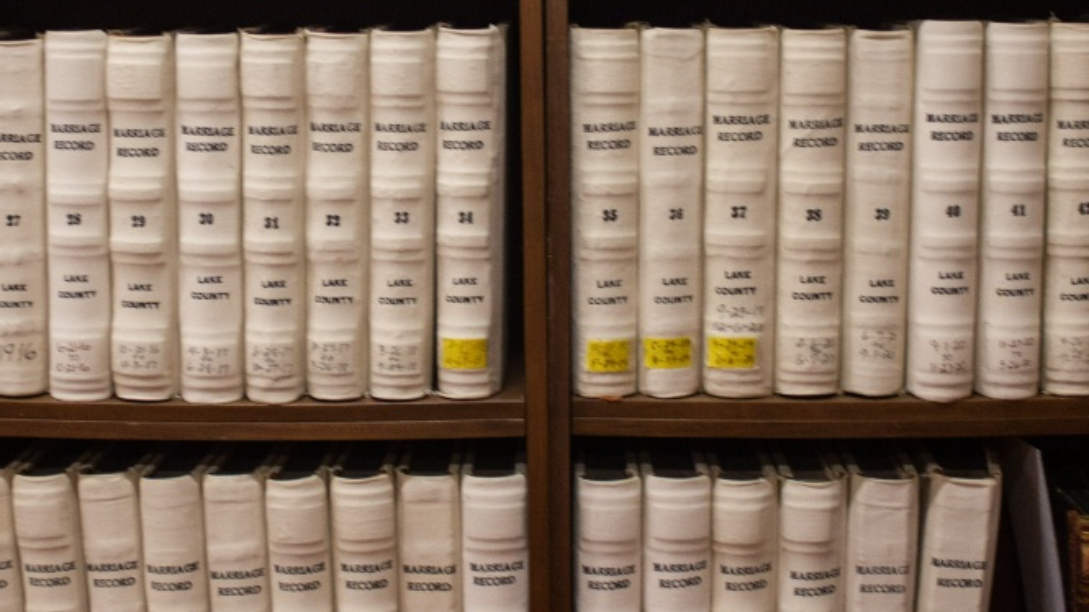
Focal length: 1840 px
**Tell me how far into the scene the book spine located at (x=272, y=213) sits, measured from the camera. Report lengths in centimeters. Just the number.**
222.3

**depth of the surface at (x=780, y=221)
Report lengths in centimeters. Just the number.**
222.8

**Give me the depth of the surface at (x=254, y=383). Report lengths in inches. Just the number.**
88.8

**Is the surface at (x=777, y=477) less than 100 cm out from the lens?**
Nope

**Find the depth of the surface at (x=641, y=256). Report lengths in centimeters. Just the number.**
223.4

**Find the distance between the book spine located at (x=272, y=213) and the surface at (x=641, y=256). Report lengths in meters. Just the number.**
0.449

